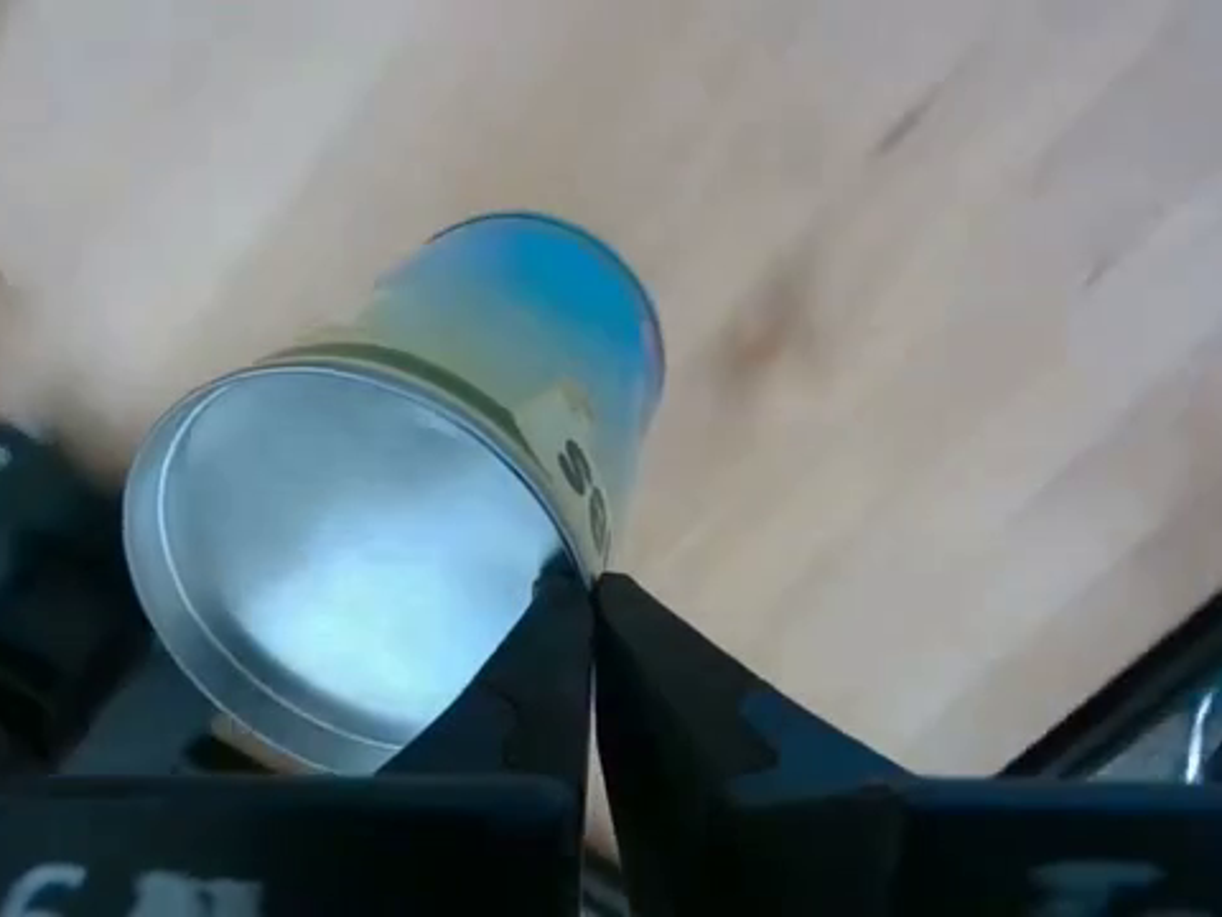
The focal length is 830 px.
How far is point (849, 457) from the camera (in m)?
0.308
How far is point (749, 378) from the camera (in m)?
0.297
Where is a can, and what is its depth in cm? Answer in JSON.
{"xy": [375, 475], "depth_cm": 11.4}
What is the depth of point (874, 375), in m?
0.297
